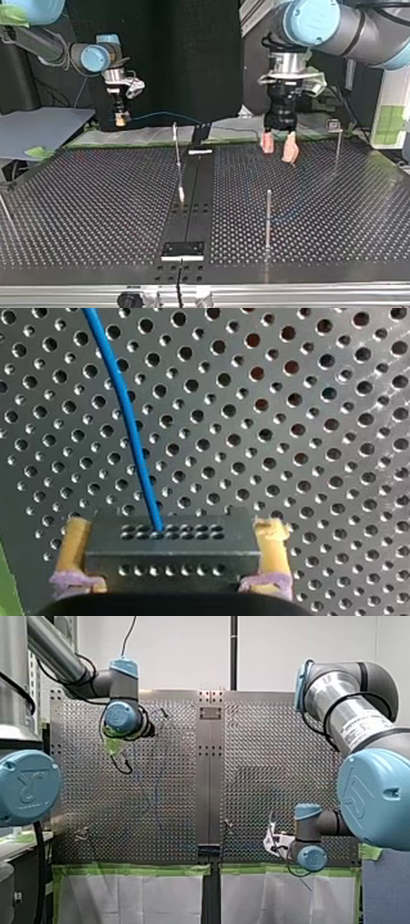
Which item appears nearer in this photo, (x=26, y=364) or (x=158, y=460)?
(x=26, y=364)

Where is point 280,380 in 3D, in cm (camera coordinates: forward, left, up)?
(29.9, -4.5, 4.9)

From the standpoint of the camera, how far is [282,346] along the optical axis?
290 millimetres

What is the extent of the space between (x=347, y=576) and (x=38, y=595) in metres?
0.232

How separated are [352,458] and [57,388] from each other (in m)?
0.191

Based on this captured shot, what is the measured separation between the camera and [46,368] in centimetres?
29.8

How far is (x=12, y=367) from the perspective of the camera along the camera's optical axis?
302 millimetres

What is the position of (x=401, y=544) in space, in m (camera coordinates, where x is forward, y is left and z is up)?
(0.345, -0.133, -0.056)

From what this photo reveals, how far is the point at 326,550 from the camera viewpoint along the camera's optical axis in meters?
0.351

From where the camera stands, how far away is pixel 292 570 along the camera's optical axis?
0.359 m

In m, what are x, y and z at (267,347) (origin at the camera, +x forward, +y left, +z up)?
(0.291, -0.036, 0.067)

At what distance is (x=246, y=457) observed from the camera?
0.320 meters

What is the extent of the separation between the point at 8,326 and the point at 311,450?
20.1 centimetres

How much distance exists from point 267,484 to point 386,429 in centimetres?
8.0

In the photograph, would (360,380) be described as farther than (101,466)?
No

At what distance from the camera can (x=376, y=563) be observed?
1.152ft

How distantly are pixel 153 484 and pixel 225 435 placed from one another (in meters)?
0.061

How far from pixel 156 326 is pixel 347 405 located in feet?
0.410

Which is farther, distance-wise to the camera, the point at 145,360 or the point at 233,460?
the point at 233,460

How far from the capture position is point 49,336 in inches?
11.41

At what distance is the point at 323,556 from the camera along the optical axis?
0.350 metres
